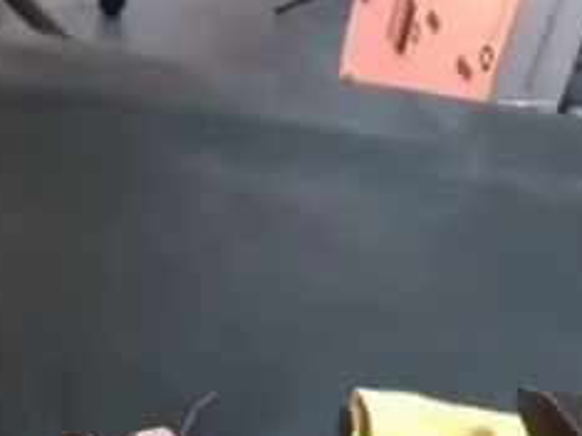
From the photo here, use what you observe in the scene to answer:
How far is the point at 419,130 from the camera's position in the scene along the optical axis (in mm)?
357

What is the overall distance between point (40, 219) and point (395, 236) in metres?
0.123

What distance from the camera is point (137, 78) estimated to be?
348 millimetres

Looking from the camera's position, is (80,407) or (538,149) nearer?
(80,407)

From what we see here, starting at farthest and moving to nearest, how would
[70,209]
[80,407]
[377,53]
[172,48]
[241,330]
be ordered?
[172,48], [377,53], [70,209], [241,330], [80,407]

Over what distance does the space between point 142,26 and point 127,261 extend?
1900 millimetres

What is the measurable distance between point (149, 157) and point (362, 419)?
13.4cm

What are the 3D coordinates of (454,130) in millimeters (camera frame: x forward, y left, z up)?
(363, -74, 40)

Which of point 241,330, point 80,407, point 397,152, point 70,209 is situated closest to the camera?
point 80,407

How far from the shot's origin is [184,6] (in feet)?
7.233

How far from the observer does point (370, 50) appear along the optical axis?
1652 millimetres

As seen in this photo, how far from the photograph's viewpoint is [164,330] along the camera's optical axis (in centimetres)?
24.6

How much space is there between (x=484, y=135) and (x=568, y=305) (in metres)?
0.106

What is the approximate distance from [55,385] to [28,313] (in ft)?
0.092

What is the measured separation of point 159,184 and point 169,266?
42mm

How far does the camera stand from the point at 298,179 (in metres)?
0.314

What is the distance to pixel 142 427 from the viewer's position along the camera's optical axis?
0.721ft

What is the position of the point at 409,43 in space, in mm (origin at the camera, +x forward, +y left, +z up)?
(1408, -208, 304)

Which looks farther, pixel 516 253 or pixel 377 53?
pixel 377 53

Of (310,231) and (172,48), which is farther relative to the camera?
(172,48)

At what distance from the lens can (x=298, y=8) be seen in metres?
2.328

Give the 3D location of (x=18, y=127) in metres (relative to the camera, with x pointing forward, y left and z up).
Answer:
(0.308, 0.101, 0.034)

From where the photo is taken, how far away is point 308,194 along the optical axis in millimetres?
309
